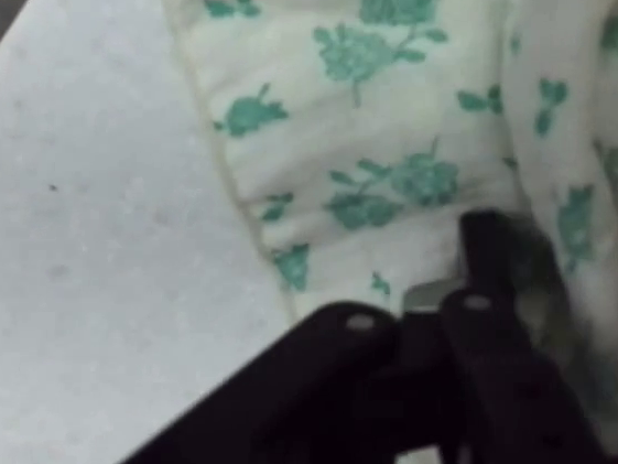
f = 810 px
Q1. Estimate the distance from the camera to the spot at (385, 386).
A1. 0.119 m

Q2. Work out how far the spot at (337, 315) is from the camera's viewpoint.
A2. 0.121 m

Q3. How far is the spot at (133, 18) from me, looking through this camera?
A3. 0.156 m

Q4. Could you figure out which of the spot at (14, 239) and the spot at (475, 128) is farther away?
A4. the spot at (14, 239)

